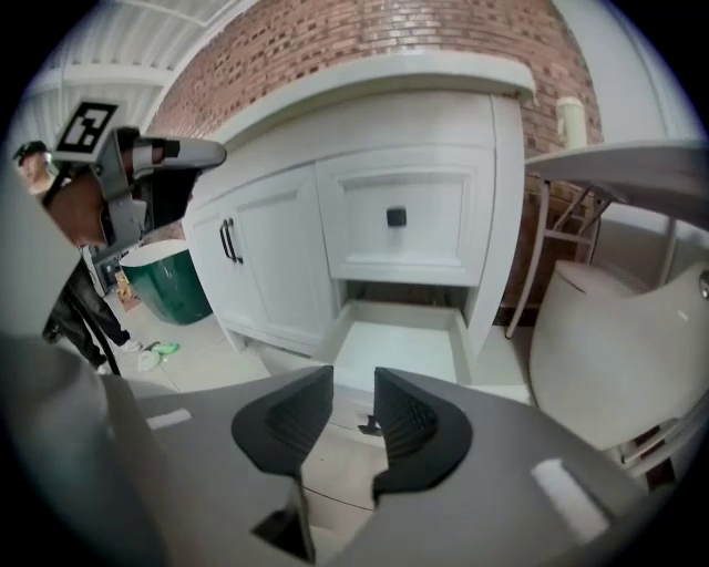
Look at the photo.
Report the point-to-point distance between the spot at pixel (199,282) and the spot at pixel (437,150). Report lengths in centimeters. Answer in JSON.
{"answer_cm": 144.4}
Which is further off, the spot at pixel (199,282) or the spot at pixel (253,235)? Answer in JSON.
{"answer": "spot at pixel (199,282)"}
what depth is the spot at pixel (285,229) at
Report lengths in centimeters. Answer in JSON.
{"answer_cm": 33.1}
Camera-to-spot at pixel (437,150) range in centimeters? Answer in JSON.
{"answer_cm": 19.2}
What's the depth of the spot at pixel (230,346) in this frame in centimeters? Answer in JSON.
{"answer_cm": 73.4}
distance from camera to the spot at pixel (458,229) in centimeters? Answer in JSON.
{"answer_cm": 23.3}
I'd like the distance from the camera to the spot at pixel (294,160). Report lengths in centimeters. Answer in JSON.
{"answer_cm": 25.9}
